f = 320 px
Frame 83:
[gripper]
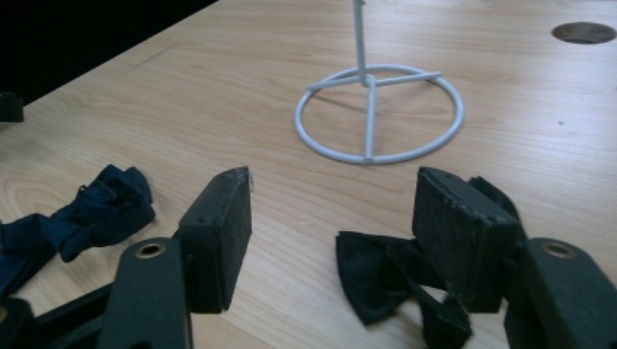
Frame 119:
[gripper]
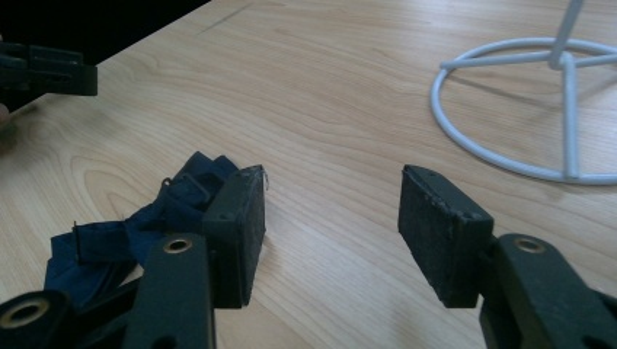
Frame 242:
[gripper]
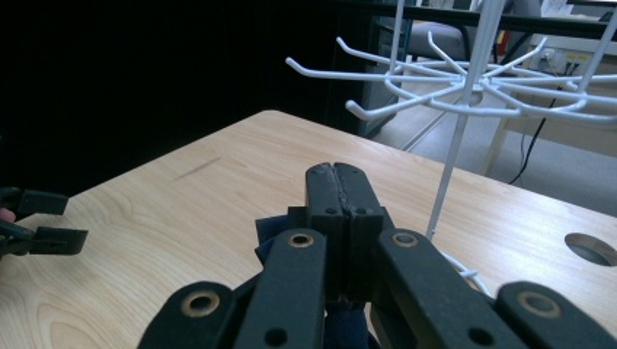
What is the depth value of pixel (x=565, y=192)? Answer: 1.560 meters
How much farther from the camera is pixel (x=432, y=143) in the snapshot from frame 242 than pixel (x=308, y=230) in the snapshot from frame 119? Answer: 1.796 meters
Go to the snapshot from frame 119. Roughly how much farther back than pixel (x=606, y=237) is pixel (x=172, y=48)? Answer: 0.216 meters
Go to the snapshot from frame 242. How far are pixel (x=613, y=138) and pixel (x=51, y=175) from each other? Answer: 1.927 meters
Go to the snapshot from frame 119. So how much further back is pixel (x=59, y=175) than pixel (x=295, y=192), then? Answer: 0.053 meters
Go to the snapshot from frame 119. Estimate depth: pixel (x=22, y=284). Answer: 0.174 meters
